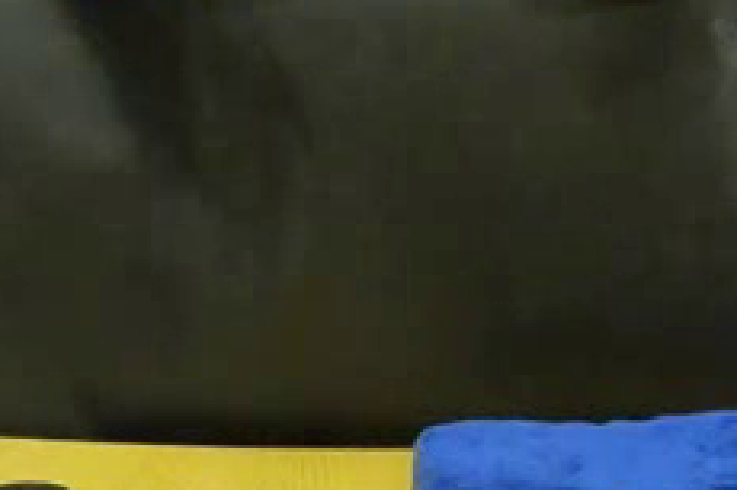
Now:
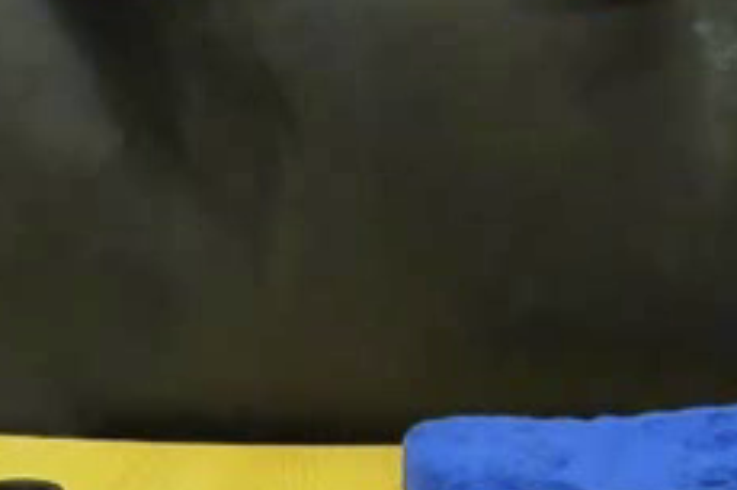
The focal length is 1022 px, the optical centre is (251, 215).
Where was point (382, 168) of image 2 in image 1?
[395, 169]
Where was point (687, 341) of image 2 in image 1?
[702, 343]
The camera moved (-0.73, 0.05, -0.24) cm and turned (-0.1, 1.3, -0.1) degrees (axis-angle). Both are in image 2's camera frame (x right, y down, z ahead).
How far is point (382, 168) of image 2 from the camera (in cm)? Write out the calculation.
Same point in image 1: (395, 169)
Lens distortion: too large to triangulate
Depth by eye ≈ 66.2 cm
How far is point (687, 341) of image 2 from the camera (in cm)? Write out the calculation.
Same point in image 1: (702, 343)
Lens distortion: too large to triangulate
Depth by eye ≈ 63.1 cm
